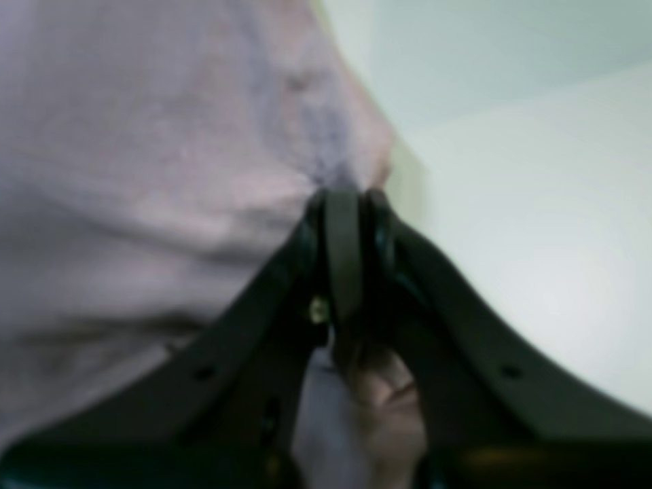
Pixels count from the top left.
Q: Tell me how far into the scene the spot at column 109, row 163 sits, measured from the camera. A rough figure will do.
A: Approx. 13 centimeters.
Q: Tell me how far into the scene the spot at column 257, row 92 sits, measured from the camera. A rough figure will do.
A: Approx. 12 centimeters.
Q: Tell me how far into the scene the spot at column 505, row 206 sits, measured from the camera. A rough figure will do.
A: Approx. 13 centimeters.
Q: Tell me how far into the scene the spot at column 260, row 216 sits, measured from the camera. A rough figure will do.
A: Approx. 12 centimeters.
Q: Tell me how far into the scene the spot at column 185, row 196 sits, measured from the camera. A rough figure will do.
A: Approx. 12 centimeters.
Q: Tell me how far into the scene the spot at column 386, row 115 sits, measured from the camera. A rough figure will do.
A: Approx. 14 centimeters.
